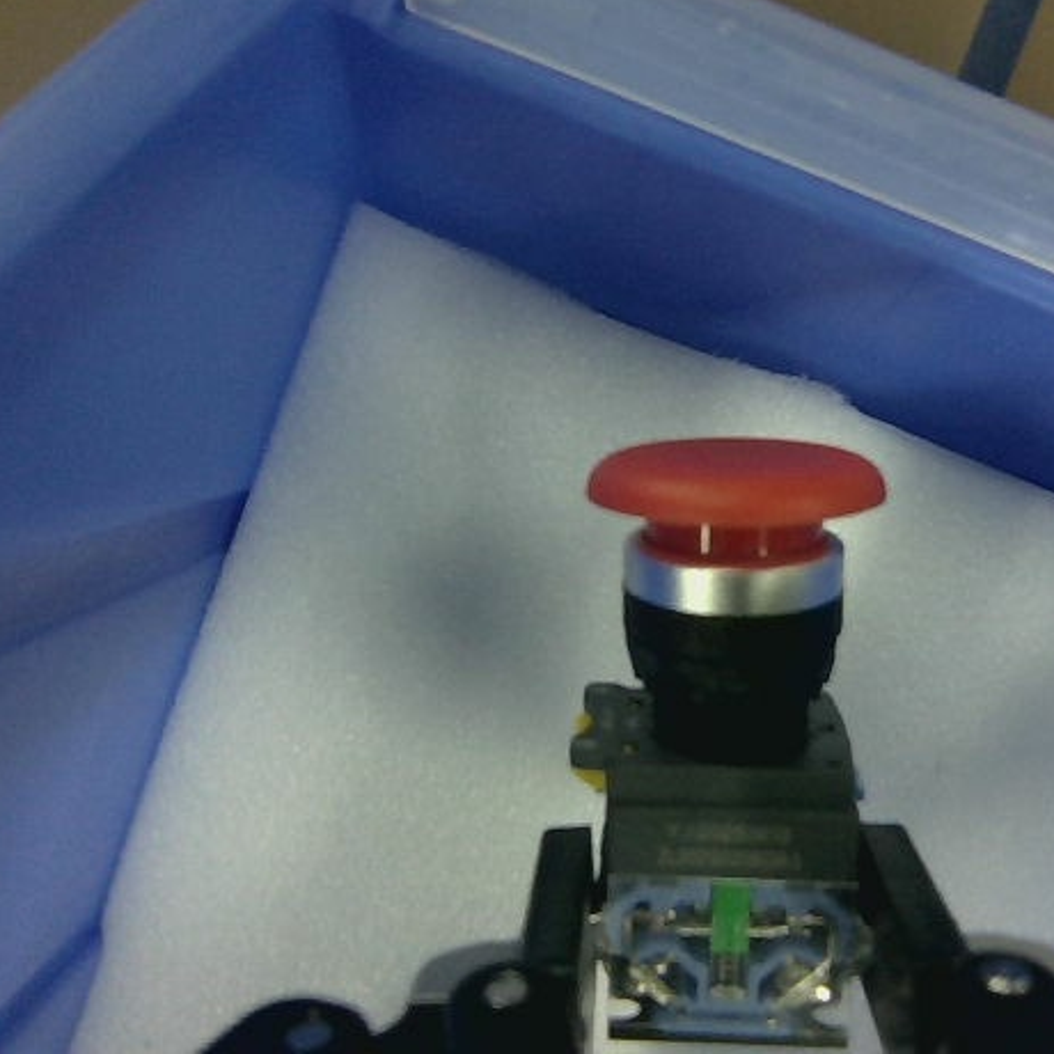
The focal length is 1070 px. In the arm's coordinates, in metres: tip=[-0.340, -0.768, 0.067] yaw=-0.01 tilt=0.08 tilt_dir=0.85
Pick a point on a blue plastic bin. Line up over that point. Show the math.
Blue plastic bin: at (667, 147)
Going straight down, the gripper lands at: (722, 887)
Error right in the picture: about -0.006 m
Error up in the picture: about 0.108 m
Picture right, in the arm's axes = (cos(yaw), sin(yaw)) = (cos(-0.01), sin(-0.01)) = (1.000, -0.010)
Picture up, in the arm's axes = (-sin(yaw), cos(yaw)) = (0.010, 1.000)
Move = error right * picture right + error up * picture up = -0.006 * (1.000, -0.010) + 0.108 * (0.010, 1.000) = (-0.005, 0.108) m
New position = tip + move = (-0.340, -0.768) + (-0.005, 0.108) = (-0.345, -0.660) m
Length of the move = sqrt((-0.005)^2 + 0.108^2) = 0.108 m
Lined up before moving (within 0.02 m)? 0.108 >= 0.02, so no
